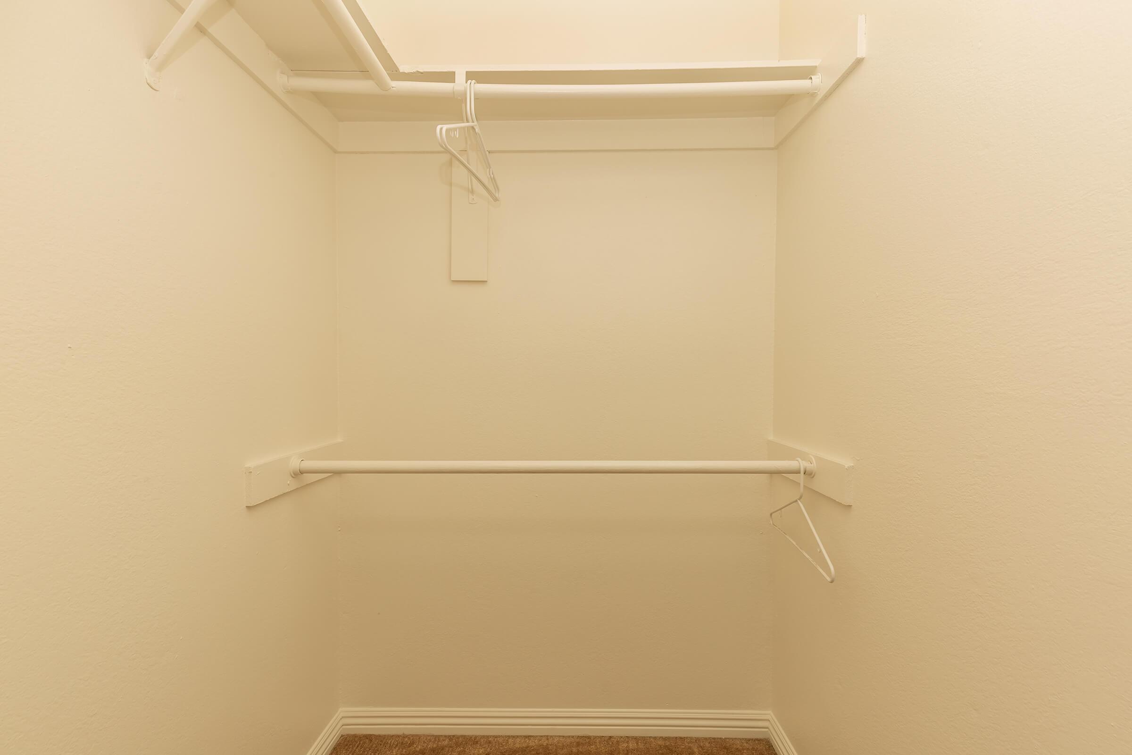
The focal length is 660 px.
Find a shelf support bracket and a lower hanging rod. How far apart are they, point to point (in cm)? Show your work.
Shelf support bracket: at (827, 81), depth ~ 170.8 cm
Lower hanging rod: at (548, 465), depth ~ 175.0 cm
Difference across the image ~ 123.3 cm
Depth difference = 175.0 - 170.8 = 4.2 cm
Distance = sqrt(difference across the image**2 + depth difference**2) = sqrt(123.3**2 + 4.2**2) = 123.4 cm
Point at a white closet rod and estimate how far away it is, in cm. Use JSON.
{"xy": [556, 87], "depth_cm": 179.3}
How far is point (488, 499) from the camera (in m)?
2.17
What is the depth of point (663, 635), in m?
2.16
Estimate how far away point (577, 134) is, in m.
2.13
